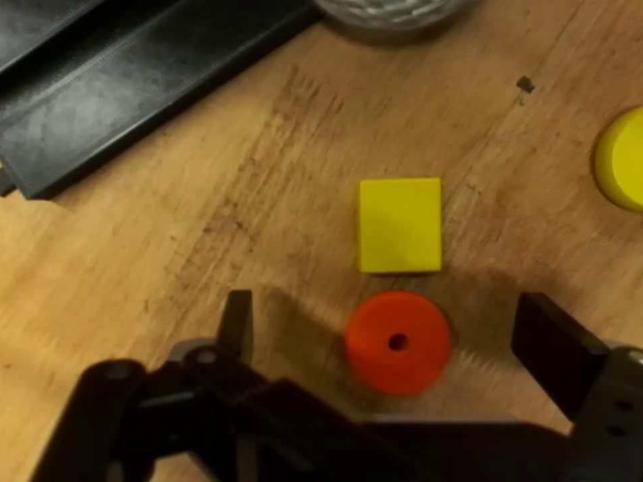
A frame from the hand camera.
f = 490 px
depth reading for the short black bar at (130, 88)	15.3cm
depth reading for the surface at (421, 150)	17.6cm
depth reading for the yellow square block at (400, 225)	16.7cm
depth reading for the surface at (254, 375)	10.6cm
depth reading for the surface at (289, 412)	8.9cm
